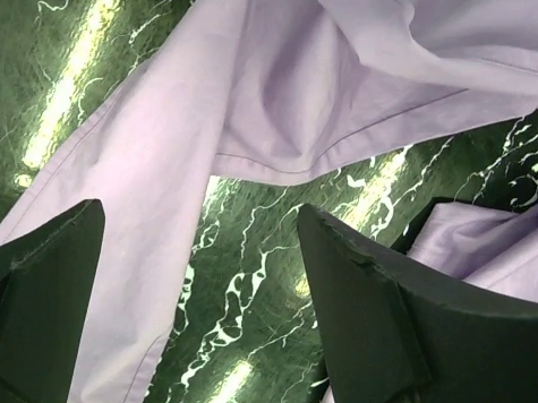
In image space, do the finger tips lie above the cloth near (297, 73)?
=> no
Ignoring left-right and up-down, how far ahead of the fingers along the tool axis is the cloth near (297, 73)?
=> 13.4 centimetres
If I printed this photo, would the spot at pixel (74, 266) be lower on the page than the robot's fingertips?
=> yes
